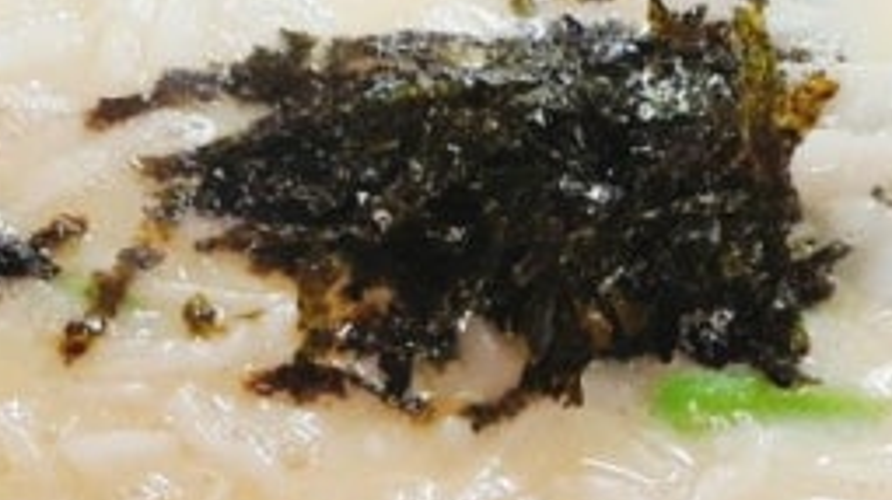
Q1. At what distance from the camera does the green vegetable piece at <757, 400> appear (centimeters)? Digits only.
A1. 34.8

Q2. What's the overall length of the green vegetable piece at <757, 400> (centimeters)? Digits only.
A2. 2.8

